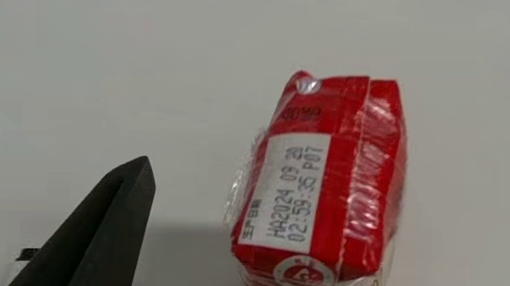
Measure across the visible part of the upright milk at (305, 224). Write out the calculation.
True size ≈ 3.0 cm
Edge pixels: (237, 209), (390, 243)
Size in the image = √((390 - 237)² + (243 - 209)²) = 157 px
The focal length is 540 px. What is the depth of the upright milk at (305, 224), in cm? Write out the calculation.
Depth = focal length · true size / size in the image = 540 · 3.0 / 157 = 10.3 cm
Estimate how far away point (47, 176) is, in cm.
20.5
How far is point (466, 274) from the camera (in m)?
0.188
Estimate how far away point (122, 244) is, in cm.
9.9
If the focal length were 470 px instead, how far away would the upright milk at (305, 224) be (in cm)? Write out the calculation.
Depth = focal length · true size / size in the image = 470 · 3.0 / 157 = 9.0 cm
